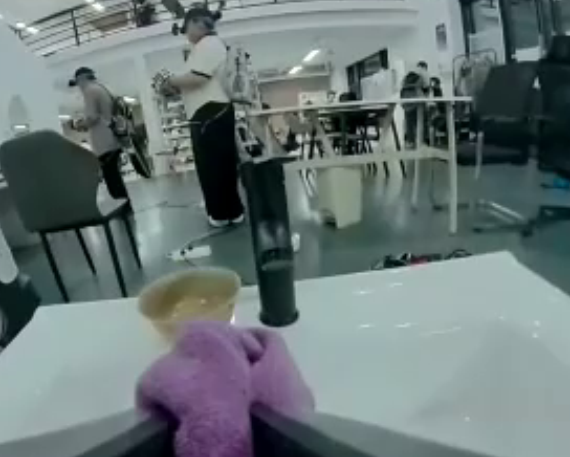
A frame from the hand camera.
d(point (x=304, y=302), point (x=80, y=344)) (inches): 10.5
camera-to-point (x=304, y=302) distance (inches): 14.2
depth at point (x=317, y=370) (inches): 10.9
nearer of point (x=57, y=212) and point (x=252, y=260): point (x=57, y=212)
point (x=359, y=242) vs point (x=80, y=344) depth delta (inches): 55.9
viewer distance to point (x=298, y=254) (inches): 63.7
range point (x=57, y=212) to point (x=317, y=370) (inches): 47.4
